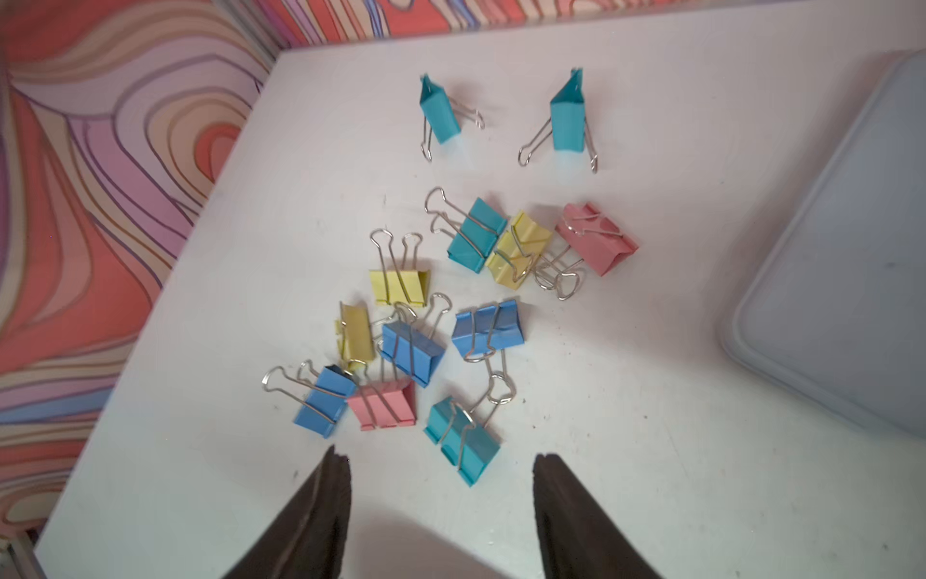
In the camera view, is neither 'the gripper is left of the pink clip at pixel x=596, y=238' nor 'the pink clip at pixel x=596, y=238 is right of the gripper' false?
yes
Swiping the pink clip at pixel x=596, y=238 away from the gripper: left or right, from the camera's view?
right
